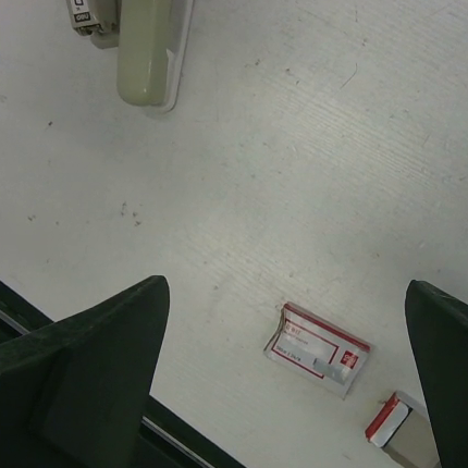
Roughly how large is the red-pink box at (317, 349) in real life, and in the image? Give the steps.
Actual size ≈ 6.4 cm
Opposite edges: (277, 328), (358, 372)
Size in pixels = √((358 - 277)² + (372 - 328)²) = 92 px
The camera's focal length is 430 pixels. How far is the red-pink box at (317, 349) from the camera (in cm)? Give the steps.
Depth = focal length · actual size / size in pixels = 430 · 6.4 / 92 = 29.9 cm
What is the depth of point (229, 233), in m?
0.322
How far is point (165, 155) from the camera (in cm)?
33.0
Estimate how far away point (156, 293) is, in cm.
13.5
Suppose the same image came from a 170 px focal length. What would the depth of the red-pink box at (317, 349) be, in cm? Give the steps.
Depth = focal length · actual size / size in pixels = 170 · 6.4 / 92 = 11.8 cm
